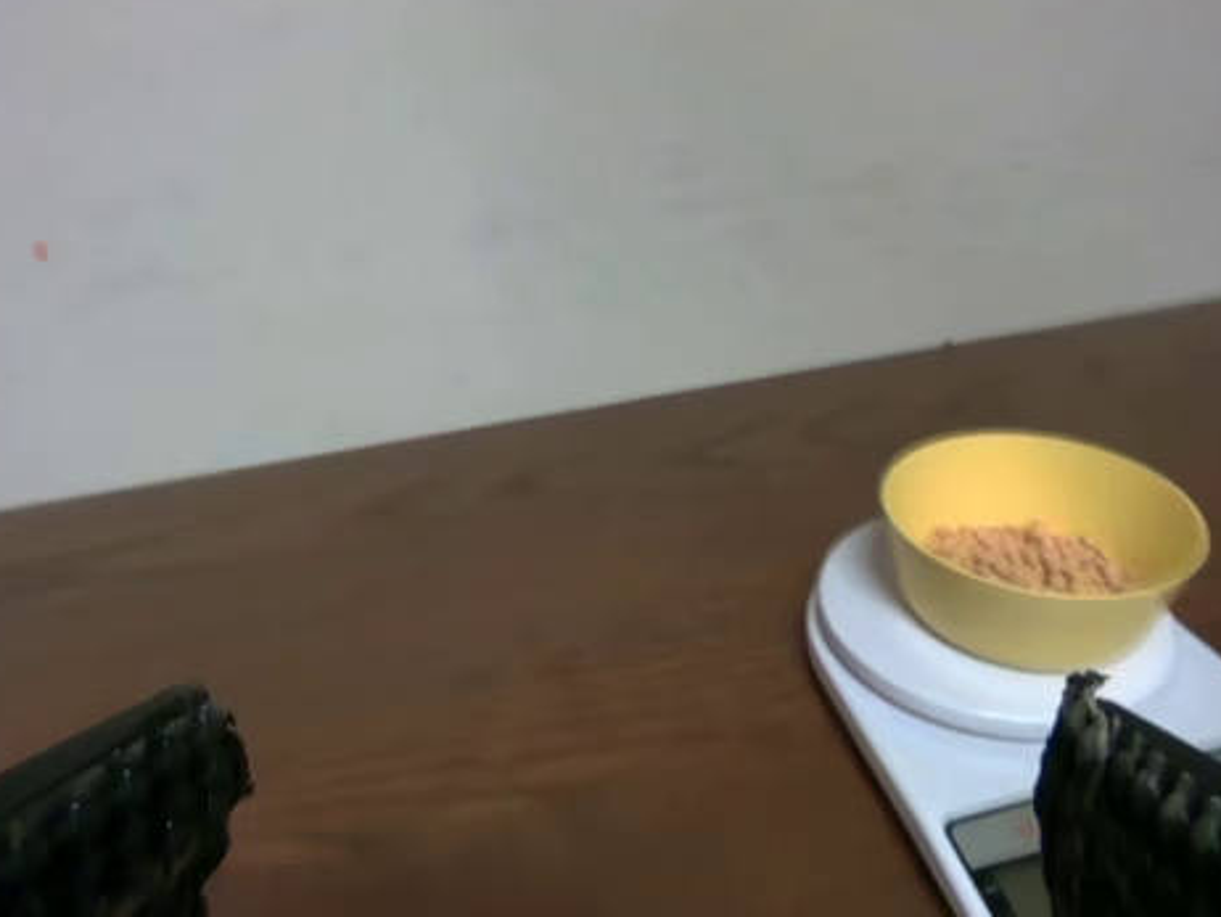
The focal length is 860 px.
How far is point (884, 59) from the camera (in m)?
0.598
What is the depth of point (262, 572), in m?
0.485
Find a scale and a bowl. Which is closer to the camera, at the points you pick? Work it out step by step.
Scale: at (947, 714), depth ~ 31.3 cm
Bowl: at (976, 479), depth ~ 38.8 cm
Comparison: 31.3 < 38.8
Closer: scale
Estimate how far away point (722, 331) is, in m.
0.651
